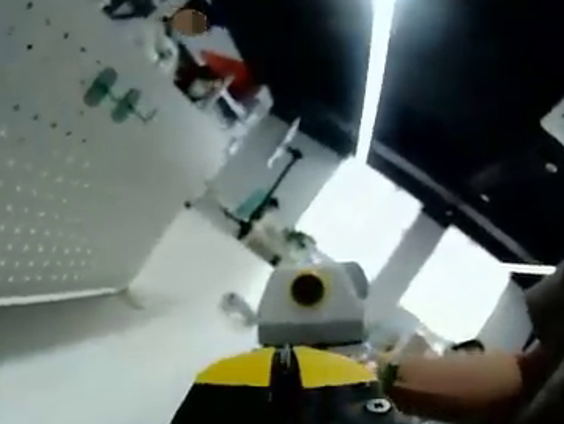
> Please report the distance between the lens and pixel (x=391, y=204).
The camera is 549.9 cm from pixel (x=391, y=204).
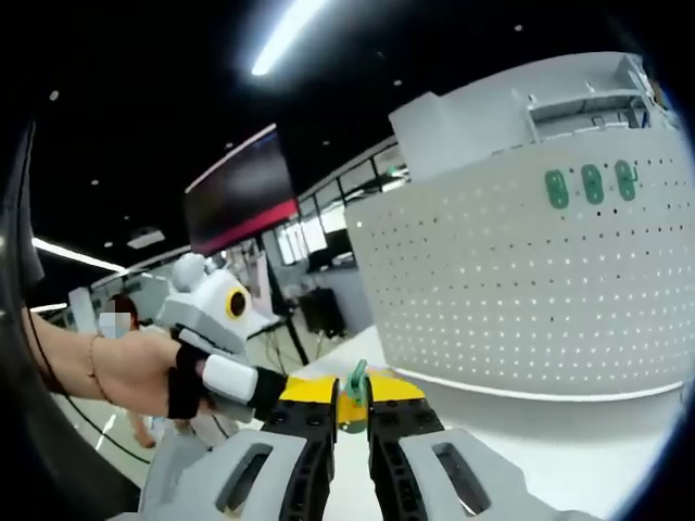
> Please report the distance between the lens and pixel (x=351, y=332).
The camera is 275.6 cm from pixel (x=351, y=332).
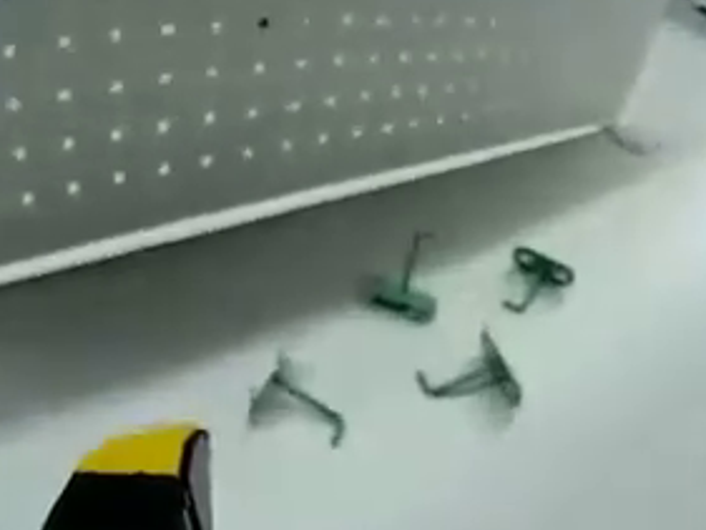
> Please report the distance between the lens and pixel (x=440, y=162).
The camera is 41.1 cm from pixel (x=440, y=162).
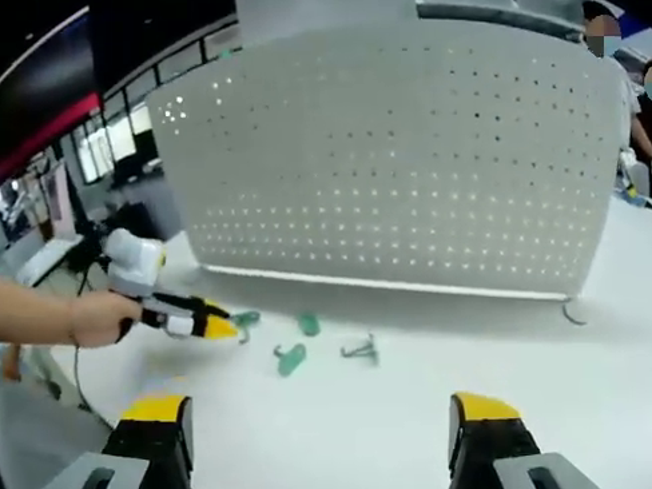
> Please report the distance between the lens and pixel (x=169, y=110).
The camera is 37.8 cm from pixel (x=169, y=110).
